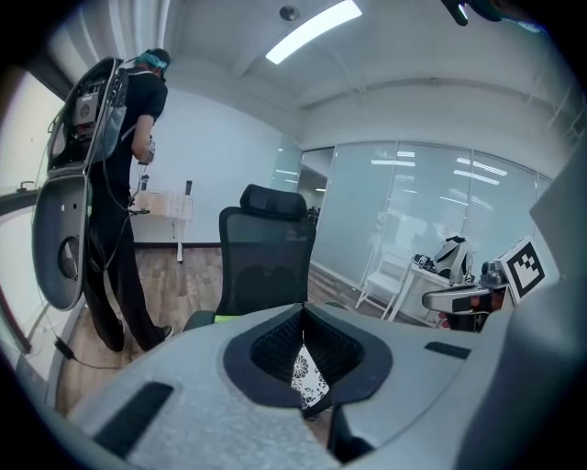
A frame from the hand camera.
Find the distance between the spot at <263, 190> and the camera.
Approx. 0.71 metres.
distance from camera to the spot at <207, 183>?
Approx. 1.86 metres.
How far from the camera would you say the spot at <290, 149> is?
Approx. 2.69 metres.
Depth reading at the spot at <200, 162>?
Approx. 1.70 metres.
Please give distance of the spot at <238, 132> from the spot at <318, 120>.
Approx. 1.79 metres.
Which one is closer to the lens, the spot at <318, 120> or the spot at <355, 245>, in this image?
The spot at <355, 245>.
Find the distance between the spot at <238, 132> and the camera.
Approx. 1.91 metres.
